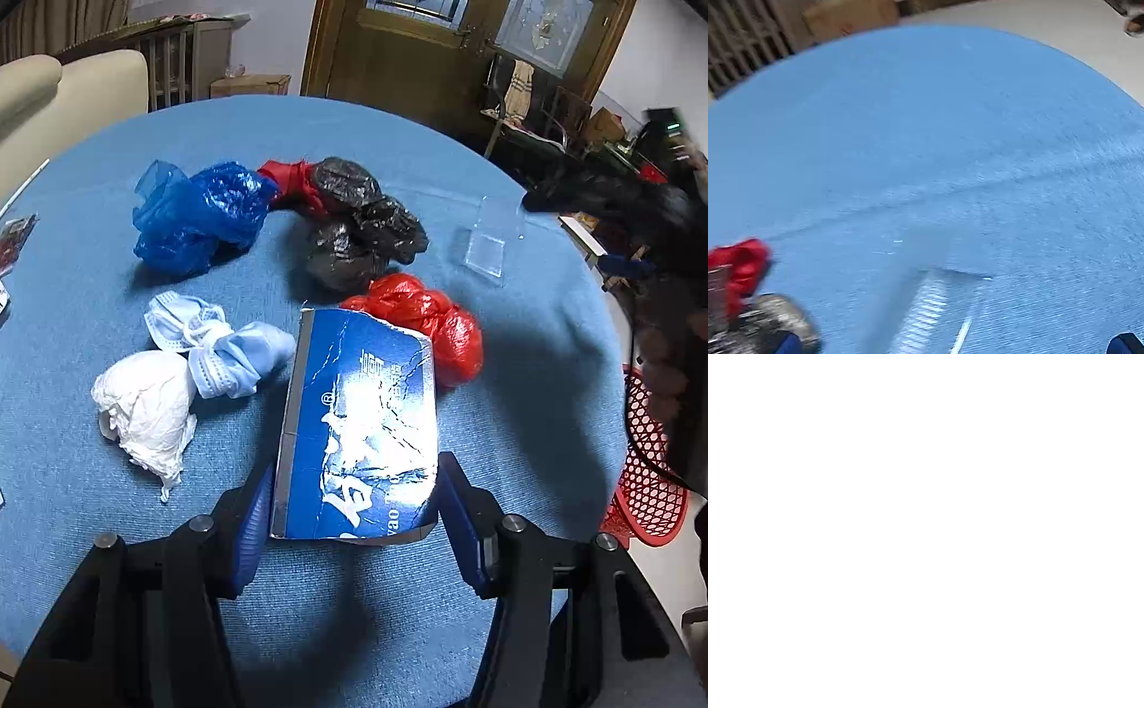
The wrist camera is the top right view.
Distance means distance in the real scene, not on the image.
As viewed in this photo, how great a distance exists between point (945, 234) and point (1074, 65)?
23.1 cm

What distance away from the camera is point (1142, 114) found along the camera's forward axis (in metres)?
0.27

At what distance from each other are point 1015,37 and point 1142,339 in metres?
0.37

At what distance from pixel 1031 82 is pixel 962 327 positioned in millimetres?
243

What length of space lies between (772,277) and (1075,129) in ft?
0.87

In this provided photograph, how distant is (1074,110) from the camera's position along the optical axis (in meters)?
0.29

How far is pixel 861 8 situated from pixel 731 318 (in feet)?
6.64

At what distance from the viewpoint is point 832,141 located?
362 mm

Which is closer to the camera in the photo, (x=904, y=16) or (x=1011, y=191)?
(x=1011, y=191)

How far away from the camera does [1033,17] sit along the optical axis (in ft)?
6.25

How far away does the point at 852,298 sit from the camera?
225mm

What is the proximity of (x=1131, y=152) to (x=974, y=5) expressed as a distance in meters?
2.34

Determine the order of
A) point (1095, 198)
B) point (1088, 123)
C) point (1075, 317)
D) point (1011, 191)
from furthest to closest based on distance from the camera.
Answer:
point (1088, 123)
point (1011, 191)
point (1095, 198)
point (1075, 317)

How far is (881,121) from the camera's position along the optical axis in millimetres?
360

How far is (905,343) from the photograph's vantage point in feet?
0.63

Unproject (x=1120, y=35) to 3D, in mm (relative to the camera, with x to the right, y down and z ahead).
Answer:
(939, -738, 1546)

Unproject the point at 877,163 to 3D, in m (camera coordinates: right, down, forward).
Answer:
(-0.041, -0.012, 0.313)

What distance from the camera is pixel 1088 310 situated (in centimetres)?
17.2

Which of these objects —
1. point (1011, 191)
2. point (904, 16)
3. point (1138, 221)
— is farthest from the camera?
point (904, 16)

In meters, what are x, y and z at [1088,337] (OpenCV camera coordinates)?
(0.084, 0.081, 0.162)

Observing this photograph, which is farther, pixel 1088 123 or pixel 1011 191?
pixel 1088 123

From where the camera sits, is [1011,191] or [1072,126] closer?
[1011,191]

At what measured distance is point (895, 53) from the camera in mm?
475
